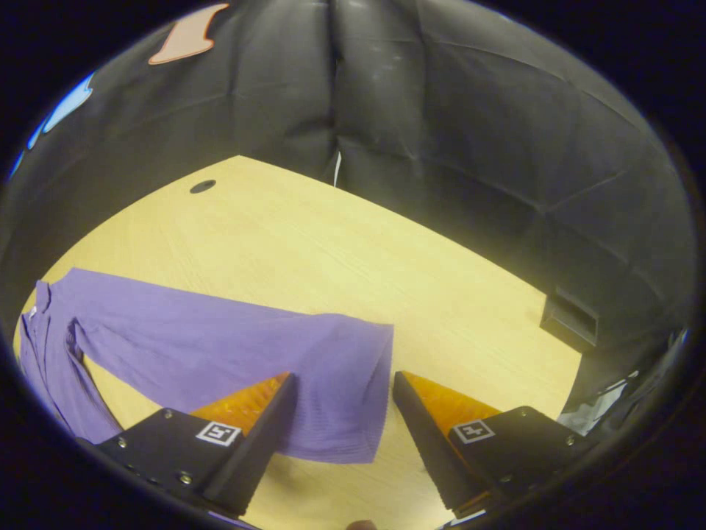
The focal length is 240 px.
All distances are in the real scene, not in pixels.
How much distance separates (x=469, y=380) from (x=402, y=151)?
51.5 cm

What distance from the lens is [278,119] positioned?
453 millimetres

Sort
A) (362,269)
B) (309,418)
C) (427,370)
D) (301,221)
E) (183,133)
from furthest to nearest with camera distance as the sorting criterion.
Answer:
(183,133) → (301,221) → (362,269) → (427,370) → (309,418)

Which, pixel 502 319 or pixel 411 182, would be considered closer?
pixel 502 319

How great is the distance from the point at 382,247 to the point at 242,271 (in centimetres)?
14.2

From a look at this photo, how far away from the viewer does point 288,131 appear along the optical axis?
48.7 cm

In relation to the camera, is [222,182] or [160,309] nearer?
[160,309]

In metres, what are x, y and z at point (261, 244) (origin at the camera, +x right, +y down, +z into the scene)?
(-0.098, -0.026, 0.238)

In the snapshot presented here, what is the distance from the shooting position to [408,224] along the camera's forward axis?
271 millimetres

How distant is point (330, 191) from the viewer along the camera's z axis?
0.324 m

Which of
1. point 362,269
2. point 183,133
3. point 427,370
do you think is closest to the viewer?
point 427,370

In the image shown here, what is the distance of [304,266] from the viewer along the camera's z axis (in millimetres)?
218

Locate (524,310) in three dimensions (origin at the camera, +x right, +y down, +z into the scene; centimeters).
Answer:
(17.1, 4.9, 18.6)

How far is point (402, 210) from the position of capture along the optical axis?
0.582 m

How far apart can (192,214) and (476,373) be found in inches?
15.79

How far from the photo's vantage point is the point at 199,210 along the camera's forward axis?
292mm

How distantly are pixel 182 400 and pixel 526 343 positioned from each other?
11.11 inches

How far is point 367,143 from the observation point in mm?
504

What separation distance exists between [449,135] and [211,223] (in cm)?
47.0

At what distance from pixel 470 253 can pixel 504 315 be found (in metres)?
0.088

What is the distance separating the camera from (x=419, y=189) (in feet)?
1.698

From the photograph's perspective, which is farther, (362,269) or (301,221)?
(301,221)

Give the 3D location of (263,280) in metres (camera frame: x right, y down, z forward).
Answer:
(-0.081, 0.016, 0.202)
